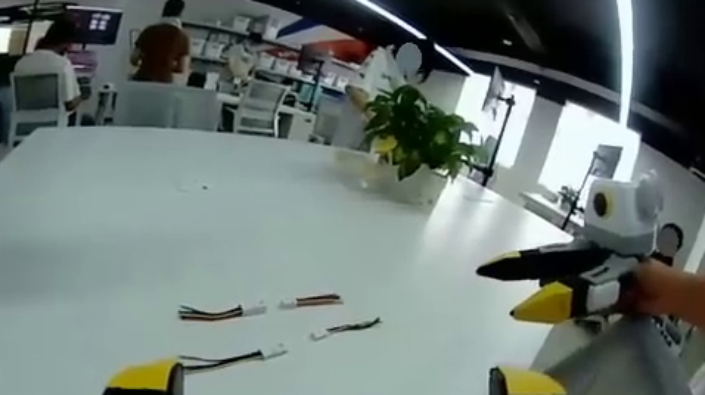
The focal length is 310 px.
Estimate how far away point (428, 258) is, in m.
0.584
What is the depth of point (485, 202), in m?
1.374
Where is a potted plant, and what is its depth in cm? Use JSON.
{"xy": [415, 137], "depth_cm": 81.1}
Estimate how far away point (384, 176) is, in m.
0.890
